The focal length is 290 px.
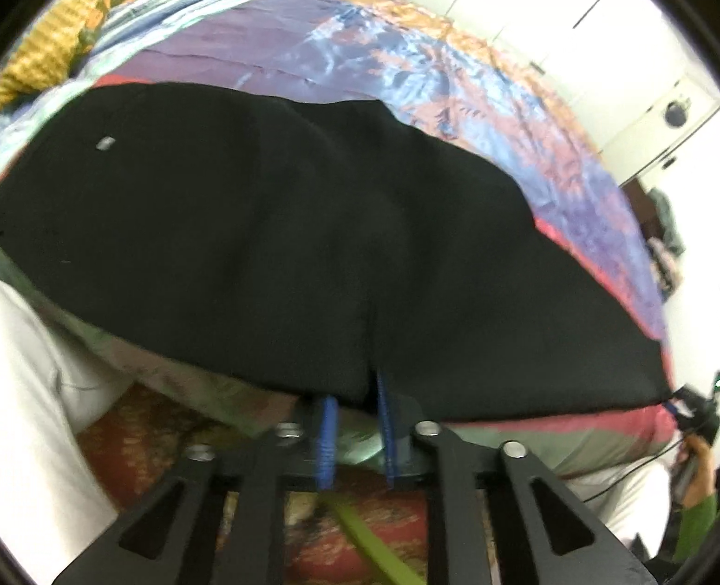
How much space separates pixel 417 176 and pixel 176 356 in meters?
0.19

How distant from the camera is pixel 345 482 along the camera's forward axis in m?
0.52

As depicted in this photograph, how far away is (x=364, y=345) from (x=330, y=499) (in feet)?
1.71

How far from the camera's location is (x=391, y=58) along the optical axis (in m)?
0.35

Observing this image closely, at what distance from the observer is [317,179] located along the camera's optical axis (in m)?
0.16

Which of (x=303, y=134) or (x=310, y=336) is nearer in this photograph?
(x=310, y=336)

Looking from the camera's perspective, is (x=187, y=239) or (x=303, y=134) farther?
(x=303, y=134)

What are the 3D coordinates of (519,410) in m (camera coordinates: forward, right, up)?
(0.154, 0.104, -0.076)

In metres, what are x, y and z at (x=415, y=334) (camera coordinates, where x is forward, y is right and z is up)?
(0.150, 0.029, -0.022)

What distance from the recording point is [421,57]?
394 millimetres

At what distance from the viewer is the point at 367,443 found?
0.15m

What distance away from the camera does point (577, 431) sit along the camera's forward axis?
182 mm

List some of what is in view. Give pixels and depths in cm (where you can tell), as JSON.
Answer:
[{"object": "yellow patterned cloth", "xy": [40, 52]}, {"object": "shiny floral cover", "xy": [449, 85], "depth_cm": 37.1}, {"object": "red patterned rug", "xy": [326, 558]}]

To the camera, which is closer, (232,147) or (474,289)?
(232,147)

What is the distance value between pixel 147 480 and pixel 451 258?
675mm

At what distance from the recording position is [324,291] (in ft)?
0.44

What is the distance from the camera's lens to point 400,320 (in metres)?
0.15

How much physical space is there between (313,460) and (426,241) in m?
0.14
